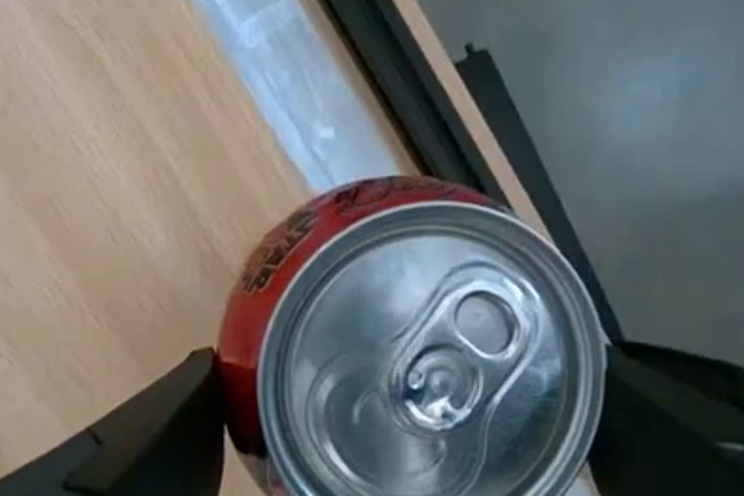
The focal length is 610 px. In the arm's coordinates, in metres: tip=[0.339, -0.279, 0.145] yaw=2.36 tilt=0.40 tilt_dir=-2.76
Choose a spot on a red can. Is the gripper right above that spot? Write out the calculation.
Red can: pixel (417, 394)
Where the gripper would land: (406, 391)
Gap right in the picture ≈ -0.001 m
Gap up in the picture ≈ 0.001 m
Picture right, in the arm's axes = (cos(yaw), sin(yaw)) = (cos(2.36), sin(2.36)) = (-0.710, 0.704)
Picture up, in the arm's axes = (-sin(yaw), cos(yaw)) = (-0.704, -0.710)
Move = gap right × picture right + gap up × picture up = -0.001 × (-0.710, 0.704) + 0.001 × (-0.704, -0.710) = (0.000, -0.001) m
Goal = tip + move = (0.339, -0.279) + (0.000, -0.001) = (0.339, -0.280) m
Distance to move = √(0.000² + (-0.001)²) = 0.001 m
Lined up (within 0.02 m)? 0.001 < 0.02, so yes
